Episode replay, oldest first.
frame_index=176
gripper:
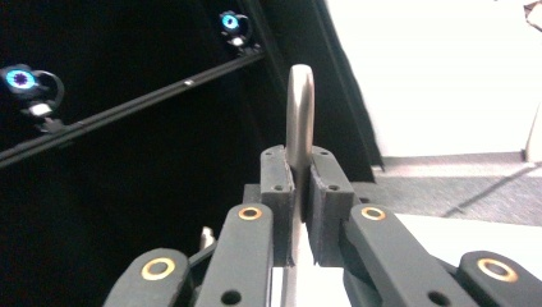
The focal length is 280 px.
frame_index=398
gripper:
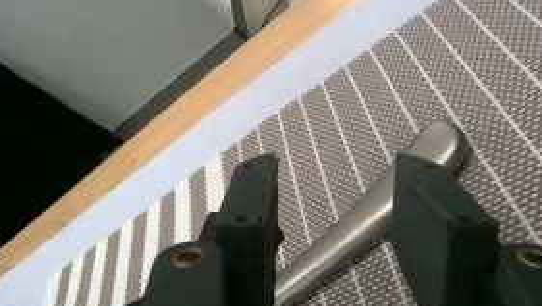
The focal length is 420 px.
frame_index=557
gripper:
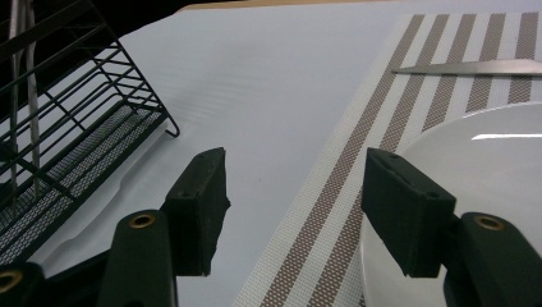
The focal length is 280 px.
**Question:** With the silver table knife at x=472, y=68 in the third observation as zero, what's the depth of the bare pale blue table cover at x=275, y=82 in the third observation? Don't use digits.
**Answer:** Seven centimetres

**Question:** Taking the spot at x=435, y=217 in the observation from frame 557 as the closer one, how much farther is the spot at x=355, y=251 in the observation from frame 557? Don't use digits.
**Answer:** Nine centimetres

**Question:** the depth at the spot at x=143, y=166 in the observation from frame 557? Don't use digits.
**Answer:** Twenty-six centimetres

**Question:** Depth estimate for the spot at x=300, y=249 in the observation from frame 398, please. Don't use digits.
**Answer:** Fifteen centimetres

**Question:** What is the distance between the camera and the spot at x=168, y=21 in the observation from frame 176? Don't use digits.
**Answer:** One hundred twenty-seven centimetres

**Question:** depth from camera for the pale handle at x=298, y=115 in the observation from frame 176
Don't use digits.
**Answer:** Nine centimetres

